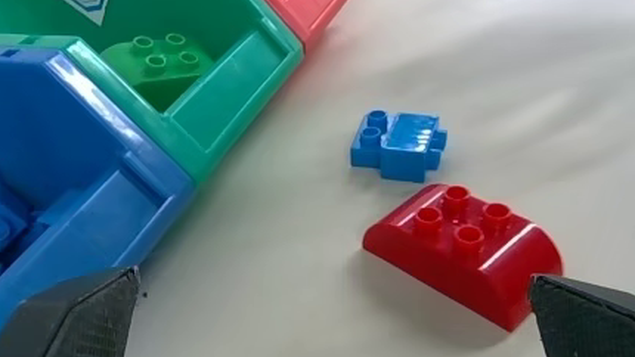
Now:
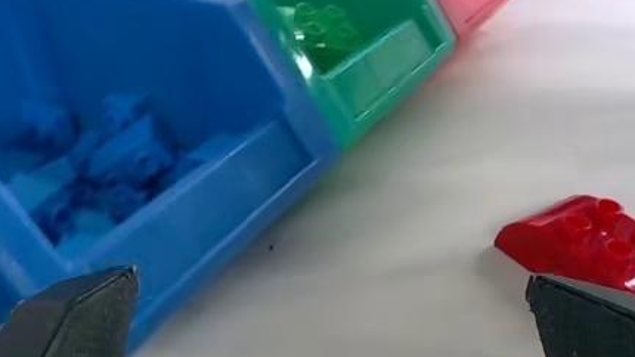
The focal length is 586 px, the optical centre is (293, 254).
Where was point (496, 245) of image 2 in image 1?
[365, 248]
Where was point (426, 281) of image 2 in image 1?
[300, 298]
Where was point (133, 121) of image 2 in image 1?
out of view
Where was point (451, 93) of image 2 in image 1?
[309, 98]
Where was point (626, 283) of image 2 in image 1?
[480, 269]
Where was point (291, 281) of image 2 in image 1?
[168, 325]
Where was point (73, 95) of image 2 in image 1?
out of view
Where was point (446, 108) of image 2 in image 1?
[306, 114]
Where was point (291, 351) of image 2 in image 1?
out of view
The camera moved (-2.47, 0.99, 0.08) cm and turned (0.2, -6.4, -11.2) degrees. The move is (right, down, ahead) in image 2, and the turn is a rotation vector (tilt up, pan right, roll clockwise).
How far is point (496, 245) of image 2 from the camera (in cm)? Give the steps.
Match in image 1: (365, 248)
Lens distortion: small
Corrected for the turn = (365, 248) rotated by (-0.2, 6.4, 11.2) degrees = (432, 271)
Shift in x = 432 - 496 = -64 px
Pixels from centre = 432 - 293 = 139 px
Depth = (focal length × move right - pixels from centre × move ahead) / shift = (586 × (-2.47) - 139 × 0.08) / (-64) = (-1447.42 - 11.12) / (-64) = -1458.54 / (-64) = 22.8 cm
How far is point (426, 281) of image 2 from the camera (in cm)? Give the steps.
Match in image 1: (300, 298)
Lens distortion: small
Corrected for the turn = (300, 298) rotated by (-0.2, 6.4, 11.2) degrees = (356, 307)
Shift in x = 356 - 426 = -70 px
Pixels from centre = 356 - 293 = 63 px
Depth = (focal length × move right - pixels from centre × move ahead) / shift = (586 × (-2.47) - 63 × 0.08) / (-70) = (-1447.42 - 5.04) / (-70) = -1452.46 / (-70) = 20.7 cm
